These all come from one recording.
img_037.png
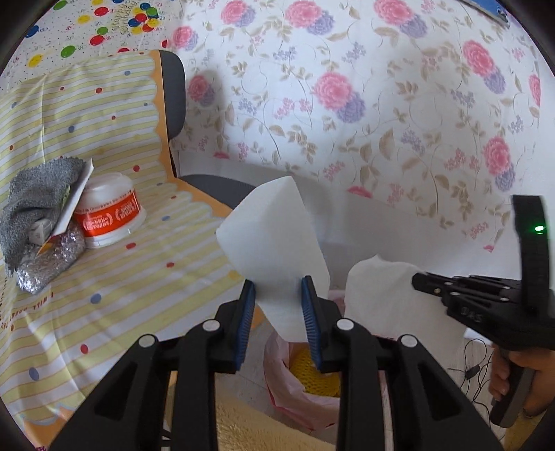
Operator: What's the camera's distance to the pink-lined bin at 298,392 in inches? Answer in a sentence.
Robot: The pink-lined bin at 298,392 sits about 10.7 inches away.
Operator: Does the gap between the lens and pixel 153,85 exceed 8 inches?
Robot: Yes.
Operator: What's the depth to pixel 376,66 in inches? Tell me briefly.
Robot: Maybe 14.5 inches.
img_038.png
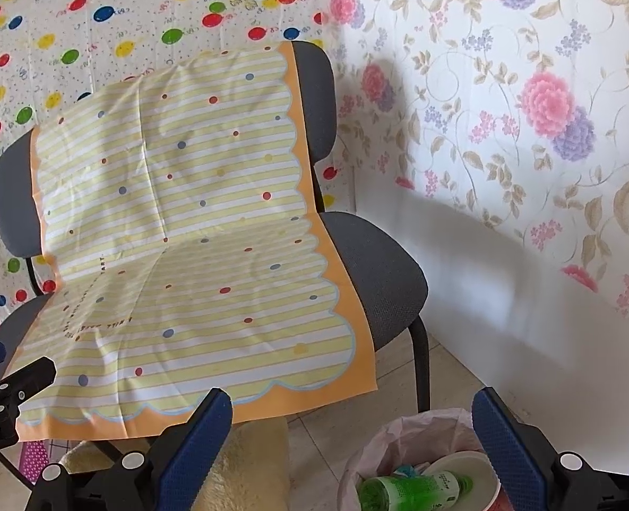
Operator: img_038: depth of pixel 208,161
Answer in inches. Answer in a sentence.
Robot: I'd say 22.3 inches.
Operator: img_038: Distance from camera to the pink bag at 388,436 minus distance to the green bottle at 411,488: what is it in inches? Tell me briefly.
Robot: Something like 2.9 inches.
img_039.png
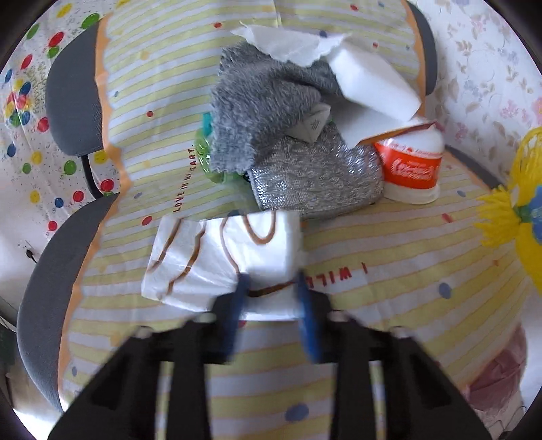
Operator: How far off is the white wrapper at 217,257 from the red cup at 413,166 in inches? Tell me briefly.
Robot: Best guess: 7.8 inches.
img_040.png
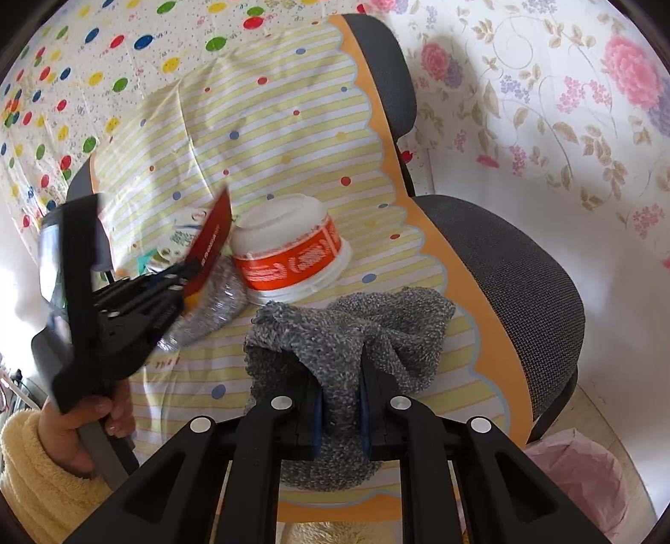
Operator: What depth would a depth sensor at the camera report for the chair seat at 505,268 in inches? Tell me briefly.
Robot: Depth: 7.7 inches.
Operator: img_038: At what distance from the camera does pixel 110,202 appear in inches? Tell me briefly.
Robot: Approximately 20.9 inches.
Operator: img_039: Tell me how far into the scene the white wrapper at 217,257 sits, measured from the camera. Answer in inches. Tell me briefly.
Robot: About 5.2 inches.
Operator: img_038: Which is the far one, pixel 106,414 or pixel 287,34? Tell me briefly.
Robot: Farther: pixel 287,34
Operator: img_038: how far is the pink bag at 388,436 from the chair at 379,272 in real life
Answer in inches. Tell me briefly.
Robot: ~9.2 inches
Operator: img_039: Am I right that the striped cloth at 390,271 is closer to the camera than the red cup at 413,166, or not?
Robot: Yes.
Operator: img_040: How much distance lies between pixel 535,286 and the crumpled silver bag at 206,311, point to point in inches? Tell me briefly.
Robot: About 12.2 inches.
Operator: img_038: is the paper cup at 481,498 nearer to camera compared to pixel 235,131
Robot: Yes.
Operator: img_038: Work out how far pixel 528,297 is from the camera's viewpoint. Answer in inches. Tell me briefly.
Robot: About 21.3 inches from the camera.
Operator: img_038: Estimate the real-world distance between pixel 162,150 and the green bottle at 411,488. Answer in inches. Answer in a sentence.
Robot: I get 26.3 inches.
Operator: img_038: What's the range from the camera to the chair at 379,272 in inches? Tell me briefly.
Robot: Roughly 15.8 inches.
